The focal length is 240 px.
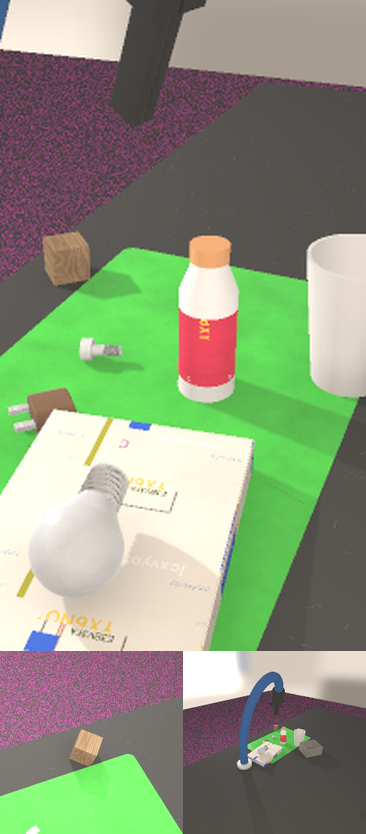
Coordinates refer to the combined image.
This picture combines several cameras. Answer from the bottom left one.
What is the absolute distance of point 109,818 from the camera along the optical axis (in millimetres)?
378

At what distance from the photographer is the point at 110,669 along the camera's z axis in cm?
192.7

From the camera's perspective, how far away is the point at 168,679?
2.024 meters

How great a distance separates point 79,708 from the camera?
1.650 m

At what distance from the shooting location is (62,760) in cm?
41.0

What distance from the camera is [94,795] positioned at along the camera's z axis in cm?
39.2

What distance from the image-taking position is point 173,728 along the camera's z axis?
51.7 cm

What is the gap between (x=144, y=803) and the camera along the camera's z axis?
411 mm
